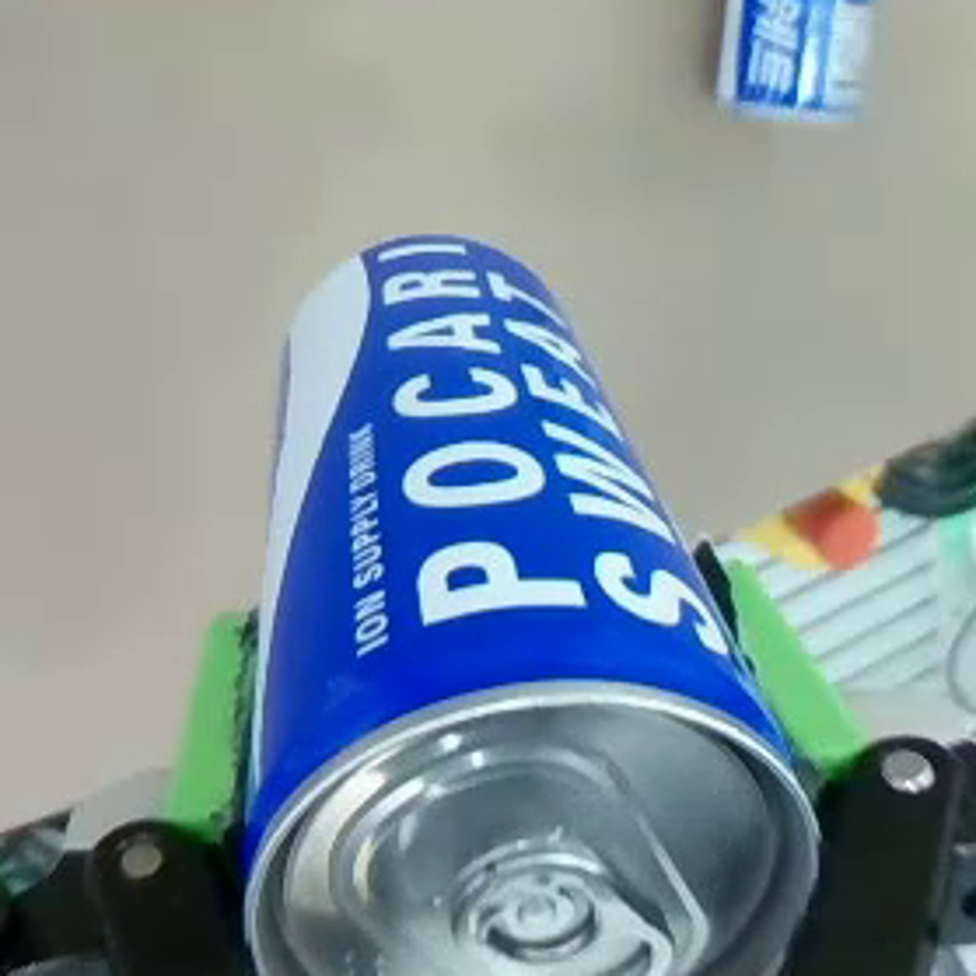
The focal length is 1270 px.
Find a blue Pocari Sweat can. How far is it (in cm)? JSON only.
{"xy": [529, 823], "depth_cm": 10.4}
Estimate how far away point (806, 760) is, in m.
0.108
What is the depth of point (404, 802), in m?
0.101
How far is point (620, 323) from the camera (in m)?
0.487
